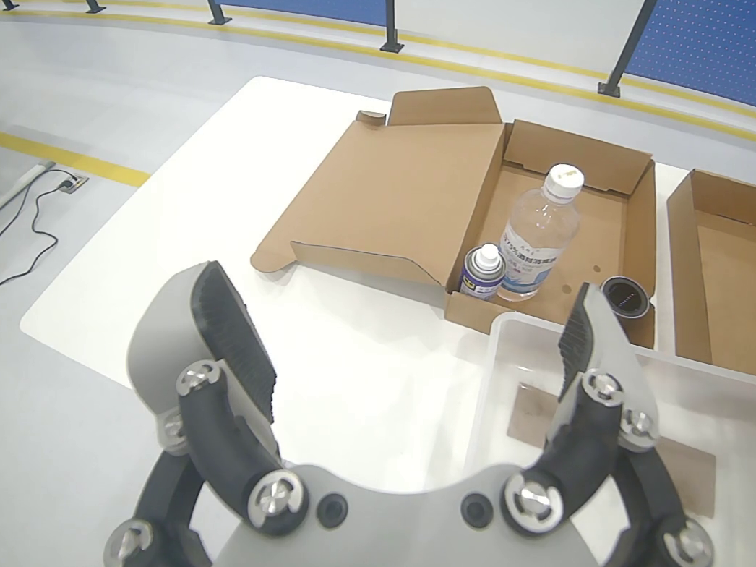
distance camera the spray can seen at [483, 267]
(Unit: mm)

340 millimetres

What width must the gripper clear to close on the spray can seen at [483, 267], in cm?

4.1 centimetres

